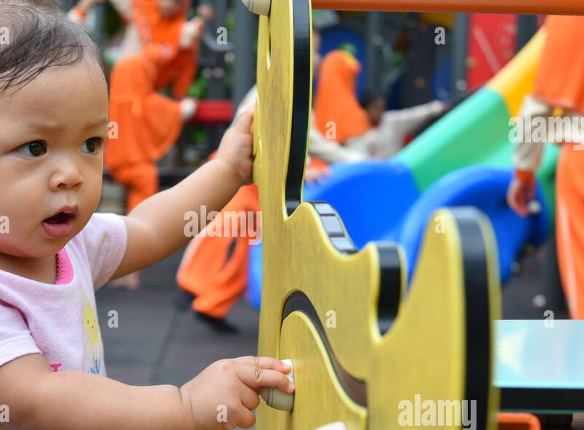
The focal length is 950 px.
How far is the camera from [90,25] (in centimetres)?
700

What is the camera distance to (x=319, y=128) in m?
6.45

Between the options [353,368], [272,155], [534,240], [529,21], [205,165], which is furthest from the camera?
[529,21]

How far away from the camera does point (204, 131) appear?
44.5ft

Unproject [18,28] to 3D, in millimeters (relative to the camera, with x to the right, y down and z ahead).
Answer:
(-329, -224, 1130)

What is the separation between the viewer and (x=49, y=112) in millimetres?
1079

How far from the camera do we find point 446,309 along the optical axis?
25.4 inches

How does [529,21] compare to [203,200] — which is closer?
[203,200]

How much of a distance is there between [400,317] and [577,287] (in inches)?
97.6

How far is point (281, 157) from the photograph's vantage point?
1.26m

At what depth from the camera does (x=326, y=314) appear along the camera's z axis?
0.97 m

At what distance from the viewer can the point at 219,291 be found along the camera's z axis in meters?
4.63

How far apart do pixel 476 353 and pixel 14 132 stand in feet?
2.12

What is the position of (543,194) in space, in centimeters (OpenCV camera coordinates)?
(113, -9, 439)

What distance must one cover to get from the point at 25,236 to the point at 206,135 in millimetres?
11352

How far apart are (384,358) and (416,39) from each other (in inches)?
444

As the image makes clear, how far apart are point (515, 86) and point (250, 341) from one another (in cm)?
178

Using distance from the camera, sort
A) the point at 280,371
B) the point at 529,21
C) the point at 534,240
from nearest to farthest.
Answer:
the point at 280,371 → the point at 534,240 → the point at 529,21

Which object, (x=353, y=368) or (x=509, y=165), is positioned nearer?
(x=353, y=368)

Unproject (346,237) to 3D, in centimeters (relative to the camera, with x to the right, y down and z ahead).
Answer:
(6, 2, 99)

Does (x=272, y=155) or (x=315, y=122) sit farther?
(x=315, y=122)

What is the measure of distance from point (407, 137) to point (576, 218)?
181 inches

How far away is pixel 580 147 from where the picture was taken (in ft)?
10.1
